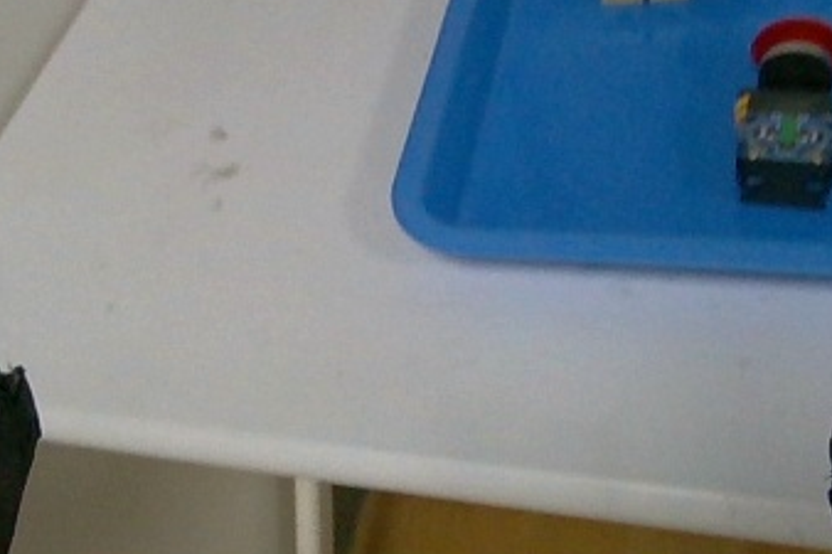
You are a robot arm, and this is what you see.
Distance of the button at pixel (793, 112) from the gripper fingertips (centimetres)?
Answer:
33.6 centimetres.
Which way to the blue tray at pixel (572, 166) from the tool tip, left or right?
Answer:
Right.
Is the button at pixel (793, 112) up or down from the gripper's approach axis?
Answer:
Down.
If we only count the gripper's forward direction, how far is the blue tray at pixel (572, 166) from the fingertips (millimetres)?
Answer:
309 millimetres.
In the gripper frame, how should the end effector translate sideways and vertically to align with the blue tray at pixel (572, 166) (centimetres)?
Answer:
10.3 centimetres to the right, 14.8 centimetres down.
